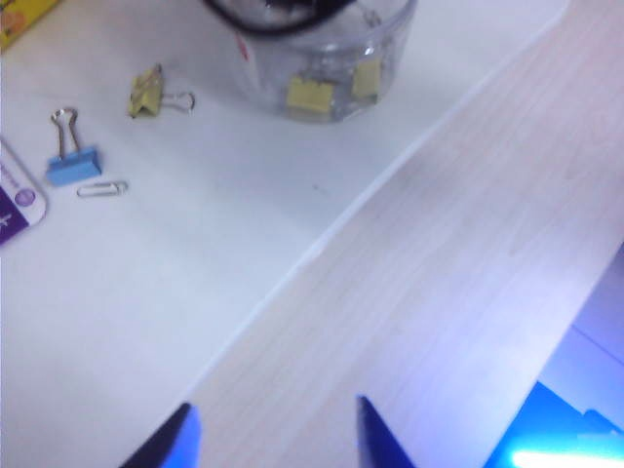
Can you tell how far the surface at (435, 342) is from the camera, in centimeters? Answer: 28.8 centimeters.
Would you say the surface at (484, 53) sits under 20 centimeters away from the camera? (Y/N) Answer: N
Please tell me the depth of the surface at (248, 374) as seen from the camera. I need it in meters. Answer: Depth: 0.278 meters.
